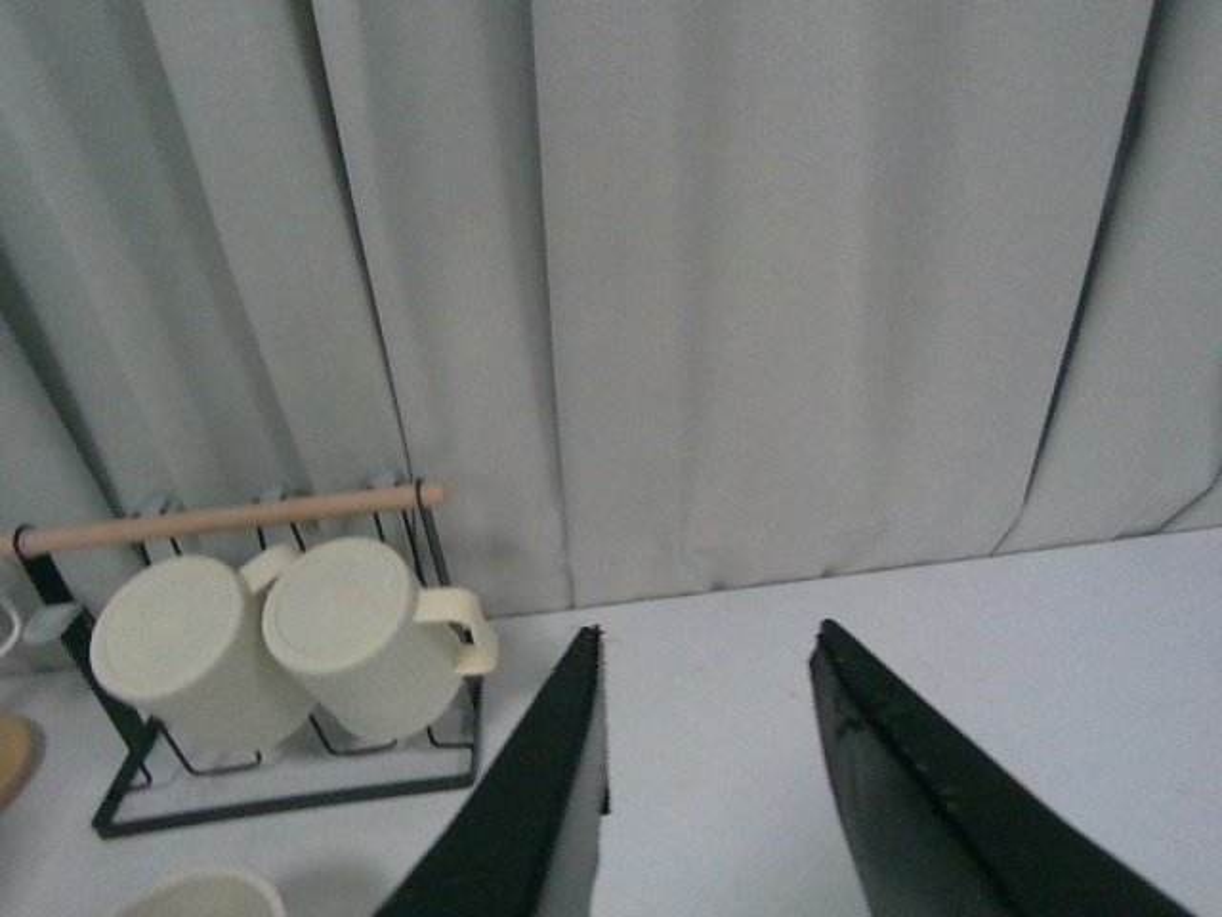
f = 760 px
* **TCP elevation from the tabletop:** 319 mm
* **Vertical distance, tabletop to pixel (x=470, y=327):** 246 mm
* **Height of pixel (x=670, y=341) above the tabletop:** 221 mm
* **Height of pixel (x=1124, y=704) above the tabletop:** 0 mm
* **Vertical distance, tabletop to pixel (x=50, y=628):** 139 mm
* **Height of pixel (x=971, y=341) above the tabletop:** 189 mm
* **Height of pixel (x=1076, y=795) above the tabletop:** 0 mm
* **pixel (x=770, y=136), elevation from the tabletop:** 318 mm
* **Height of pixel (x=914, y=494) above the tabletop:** 76 mm
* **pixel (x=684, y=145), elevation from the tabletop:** 320 mm
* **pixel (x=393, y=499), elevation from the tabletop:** 165 mm
